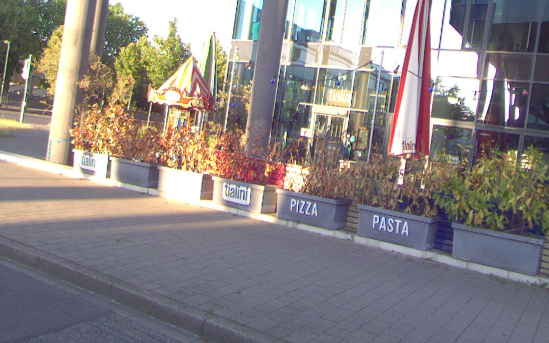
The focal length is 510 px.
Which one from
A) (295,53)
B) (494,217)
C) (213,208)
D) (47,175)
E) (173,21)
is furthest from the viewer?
(173,21)

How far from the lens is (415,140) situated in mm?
10144

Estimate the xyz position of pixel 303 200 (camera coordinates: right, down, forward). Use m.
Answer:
(0.42, 0.39, 7.32)

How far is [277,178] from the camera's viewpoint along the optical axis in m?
8.28

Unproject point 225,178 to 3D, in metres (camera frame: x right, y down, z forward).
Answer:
(-0.75, 0.10, 8.20)

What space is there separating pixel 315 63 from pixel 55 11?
210ft

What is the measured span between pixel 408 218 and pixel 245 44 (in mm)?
13689

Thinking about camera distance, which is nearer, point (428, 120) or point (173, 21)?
point (428, 120)

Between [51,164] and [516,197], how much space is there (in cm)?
923

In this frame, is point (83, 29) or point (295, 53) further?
point (295, 53)

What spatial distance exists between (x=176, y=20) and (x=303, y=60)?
1641cm

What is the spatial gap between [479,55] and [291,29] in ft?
21.6

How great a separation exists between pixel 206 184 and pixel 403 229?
11.3 feet

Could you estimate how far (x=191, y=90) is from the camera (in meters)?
11.7

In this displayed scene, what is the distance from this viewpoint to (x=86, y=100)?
12559mm

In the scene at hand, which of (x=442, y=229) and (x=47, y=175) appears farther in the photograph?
(x=47, y=175)

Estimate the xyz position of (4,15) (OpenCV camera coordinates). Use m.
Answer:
(-29.93, -16.75, 58.28)

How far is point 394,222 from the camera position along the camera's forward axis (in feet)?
21.8

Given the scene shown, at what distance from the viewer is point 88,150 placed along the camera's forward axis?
408 inches

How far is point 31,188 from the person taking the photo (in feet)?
28.1

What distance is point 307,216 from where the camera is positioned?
734cm

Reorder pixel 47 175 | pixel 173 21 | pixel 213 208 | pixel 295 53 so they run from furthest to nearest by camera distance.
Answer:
1. pixel 173 21
2. pixel 295 53
3. pixel 47 175
4. pixel 213 208

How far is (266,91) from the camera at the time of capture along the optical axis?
11769 mm
